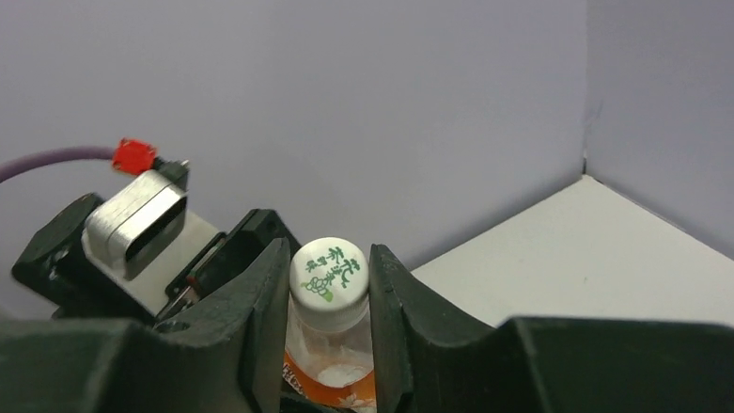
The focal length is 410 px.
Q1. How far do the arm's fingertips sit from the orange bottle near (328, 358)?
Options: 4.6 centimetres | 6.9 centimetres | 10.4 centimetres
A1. 4.6 centimetres

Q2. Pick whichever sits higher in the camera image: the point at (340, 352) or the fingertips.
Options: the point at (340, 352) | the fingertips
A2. the fingertips

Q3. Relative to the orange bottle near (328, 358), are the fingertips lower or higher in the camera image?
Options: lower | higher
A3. higher

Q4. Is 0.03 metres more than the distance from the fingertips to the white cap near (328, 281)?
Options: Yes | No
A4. Yes

